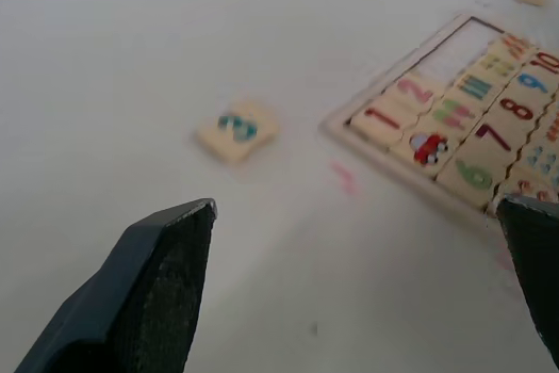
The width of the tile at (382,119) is 3cm.
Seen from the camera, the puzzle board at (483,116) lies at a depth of 25cm.
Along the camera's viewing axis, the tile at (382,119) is 23cm out.
